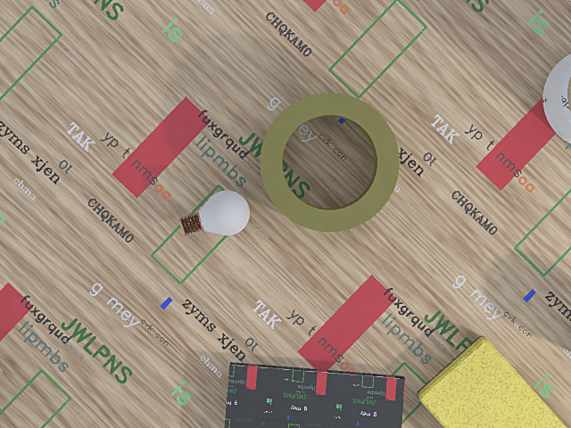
(1) please estimate depth for the bulb near (219, 215)
(Unit: feet)
Solution: Approx. 4.6ft
(2) How wide is the roll of tape near (377, 182), so I know how far to open the claw (feet)?
Solution: Approx. 0.4ft
(3) Give me the direct distance from the bulb near (219, 215) to the roll of tape near (377, 182). (Unit: feet)
Solution: Approx. 0.4ft
